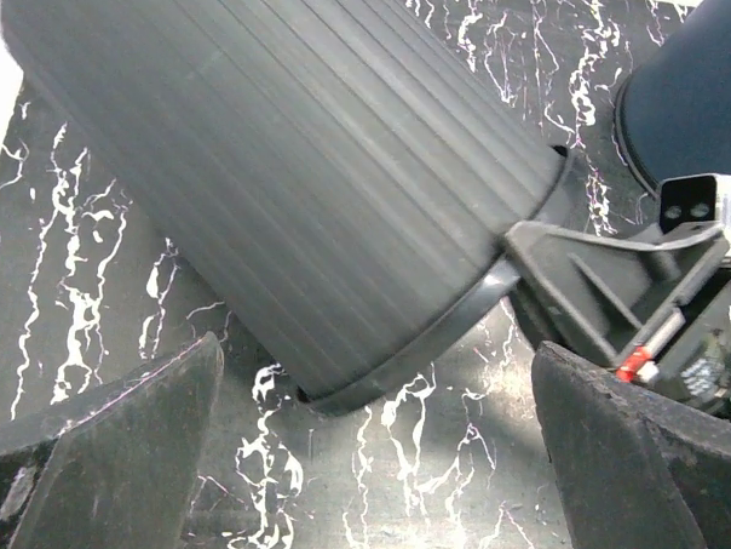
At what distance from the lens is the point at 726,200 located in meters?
0.289

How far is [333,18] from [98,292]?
308mm

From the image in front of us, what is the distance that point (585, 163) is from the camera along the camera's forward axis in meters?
0.544

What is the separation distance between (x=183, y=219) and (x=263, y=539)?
25.5 cm

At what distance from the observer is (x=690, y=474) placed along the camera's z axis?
76 mm

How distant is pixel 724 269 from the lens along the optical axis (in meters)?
0.262

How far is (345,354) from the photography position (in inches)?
10.26

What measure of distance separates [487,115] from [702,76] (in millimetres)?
315

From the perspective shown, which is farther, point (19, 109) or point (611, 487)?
point (19, 109)

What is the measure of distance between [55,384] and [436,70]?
36.4 centimetres

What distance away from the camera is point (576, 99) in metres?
0.571

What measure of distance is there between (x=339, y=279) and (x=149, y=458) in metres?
0.157

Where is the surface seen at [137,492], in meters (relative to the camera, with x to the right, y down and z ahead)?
(-0.041, 0.040, 0.095)

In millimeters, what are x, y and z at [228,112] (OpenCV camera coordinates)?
(-64, -76, 247)

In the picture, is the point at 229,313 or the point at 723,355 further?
the point at 229,313

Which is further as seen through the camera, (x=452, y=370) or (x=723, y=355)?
(x=452, y=370)

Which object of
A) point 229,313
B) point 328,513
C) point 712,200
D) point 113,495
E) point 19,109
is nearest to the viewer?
point 113,495

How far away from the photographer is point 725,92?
436mm

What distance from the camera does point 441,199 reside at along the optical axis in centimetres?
24.2

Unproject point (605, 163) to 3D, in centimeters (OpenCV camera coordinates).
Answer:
(25.6, -11.8, 54.8)

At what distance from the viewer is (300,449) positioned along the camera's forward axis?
416 mm

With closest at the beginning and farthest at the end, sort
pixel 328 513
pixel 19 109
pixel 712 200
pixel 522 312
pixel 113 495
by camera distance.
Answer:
pixel 113 495 < pixel 522 312 < pixel 712 200 < pixel 328 513 < pixel 19 109

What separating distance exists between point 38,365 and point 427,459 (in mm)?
318
